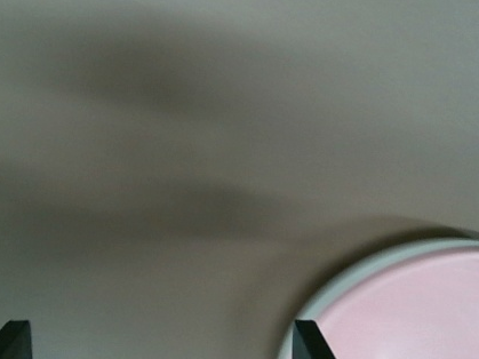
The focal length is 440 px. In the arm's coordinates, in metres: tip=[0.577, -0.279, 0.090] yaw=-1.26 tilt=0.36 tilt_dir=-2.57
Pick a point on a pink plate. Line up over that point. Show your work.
Pink plate: at (447, 318)
Spot straight below the gripper: (155, 201)
Error right in the picture ≈ 0.184 m
Error up in the picture ≈ -0.091 m
Picture right, in the arm's axes = (cos(yaw), sin(yaw)) = (cos(-1.26), sin(-1.26)) = (0.306, -0.952)
Picture up, in the arm's axes = (-sin(yaw), cos(yaw)) = (0.952, 0.306)
Move = error right * picture right + error up * picture up = 0.184 * (0.306, -0.952) + (-0.091) * (0.952, 0.306) = (-0.030, -0.203) m
New position = tip + move = (0.577, -0.279) + (-0.030, -0.203) = (0.547, -0.482) m
Distance to move = sqrt((-0.030)^2 + (-0.203)^2) = 0.205 m
Lined up to begin with (within 0.02 m)? 0.205 >= 0.02, so no
